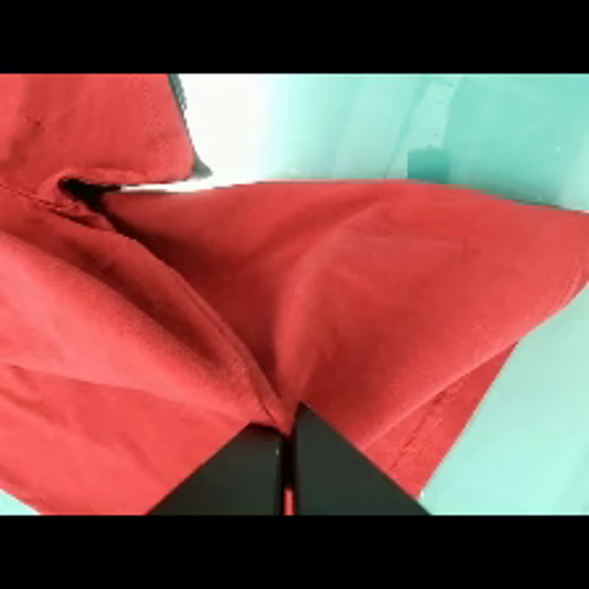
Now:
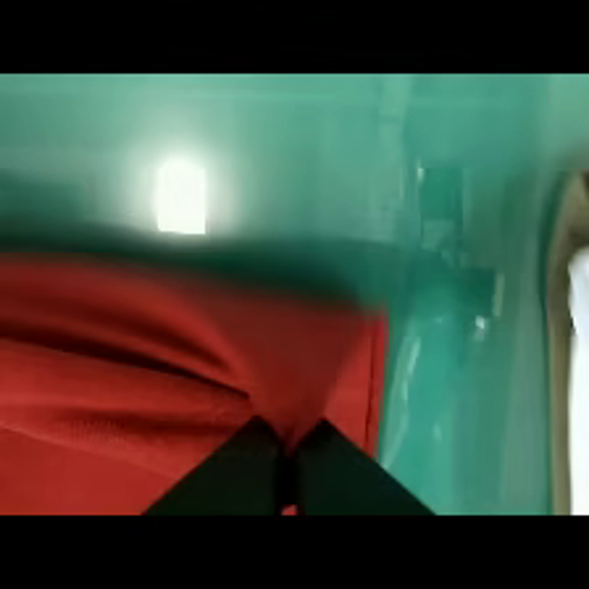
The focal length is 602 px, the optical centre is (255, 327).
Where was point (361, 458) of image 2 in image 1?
on the gripper
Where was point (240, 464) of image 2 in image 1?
on the gripper
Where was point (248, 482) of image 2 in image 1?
on the gripper
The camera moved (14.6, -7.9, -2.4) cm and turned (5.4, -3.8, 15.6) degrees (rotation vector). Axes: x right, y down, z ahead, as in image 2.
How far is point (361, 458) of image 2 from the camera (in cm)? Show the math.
In image 1: it moves with the camera, so can't triangulate
Depth by eye: about 12.6 cm
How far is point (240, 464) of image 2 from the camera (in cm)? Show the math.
In image 1: it moves with the camera, so can't triangulate
Depth by eye: about 12.3 cm
